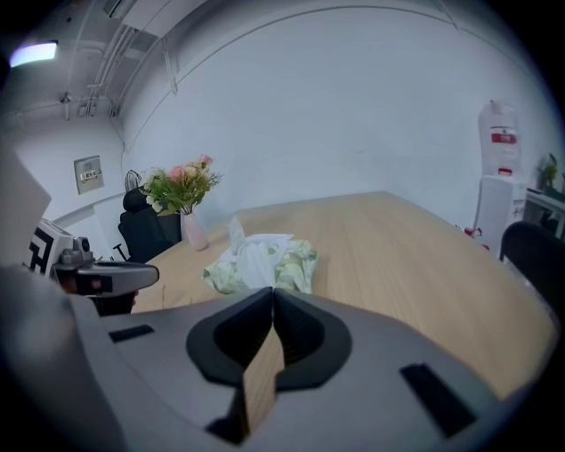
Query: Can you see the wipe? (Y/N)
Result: Y
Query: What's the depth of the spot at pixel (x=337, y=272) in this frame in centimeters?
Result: 20.9 cm
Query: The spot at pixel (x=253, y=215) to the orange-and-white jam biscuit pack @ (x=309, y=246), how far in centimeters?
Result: I don't see any orange-and-white jam biscuit pack in this image.
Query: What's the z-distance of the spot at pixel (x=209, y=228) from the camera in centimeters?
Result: 64.3 cm
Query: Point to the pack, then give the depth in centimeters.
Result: (x=296, y=262), 17.6 cm
